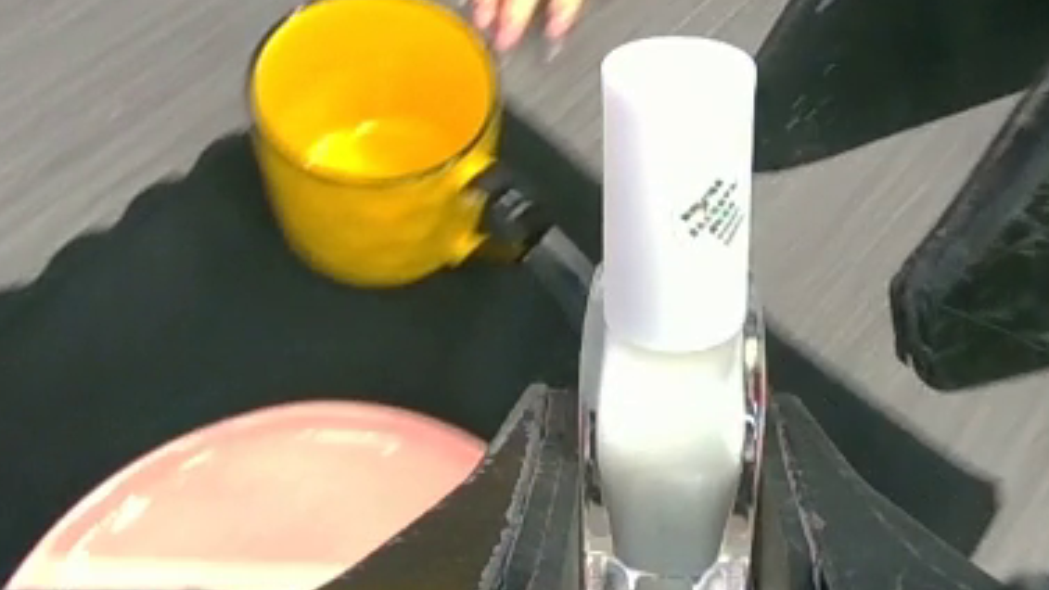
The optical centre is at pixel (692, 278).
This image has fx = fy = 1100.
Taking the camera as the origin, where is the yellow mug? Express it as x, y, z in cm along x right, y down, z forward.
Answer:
[-13.1, -8.1, 44.4]
